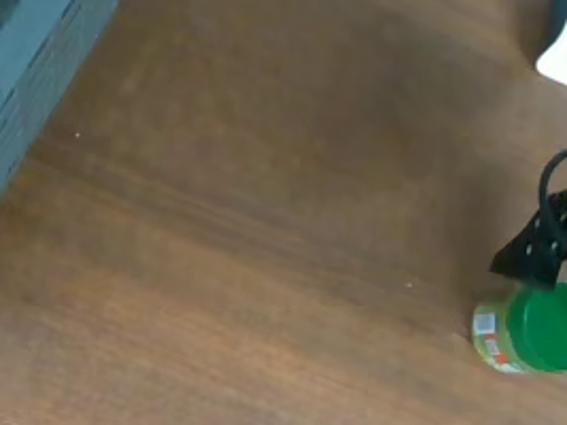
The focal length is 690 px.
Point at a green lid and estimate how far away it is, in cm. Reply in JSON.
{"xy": [551, 315], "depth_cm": 46.3}
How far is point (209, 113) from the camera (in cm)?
58.3
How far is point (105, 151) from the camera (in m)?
0.549
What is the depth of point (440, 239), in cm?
60.4
